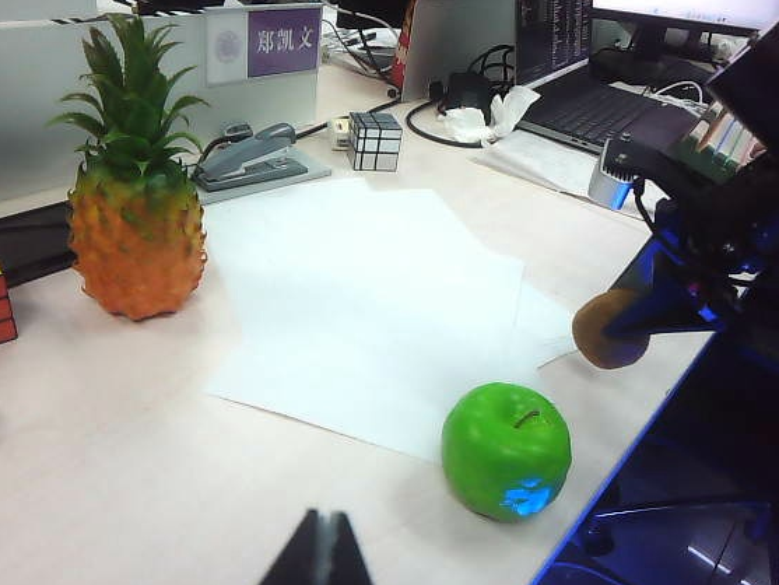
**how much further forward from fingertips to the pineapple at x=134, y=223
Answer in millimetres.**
354 mm.

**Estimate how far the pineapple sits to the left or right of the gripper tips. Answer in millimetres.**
178 mm left.

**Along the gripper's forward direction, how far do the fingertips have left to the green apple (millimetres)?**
213 mm.

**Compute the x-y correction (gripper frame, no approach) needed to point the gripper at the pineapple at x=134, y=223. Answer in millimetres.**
178 mm left and 117 mm down.

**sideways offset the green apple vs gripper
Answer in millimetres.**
75 mm right.

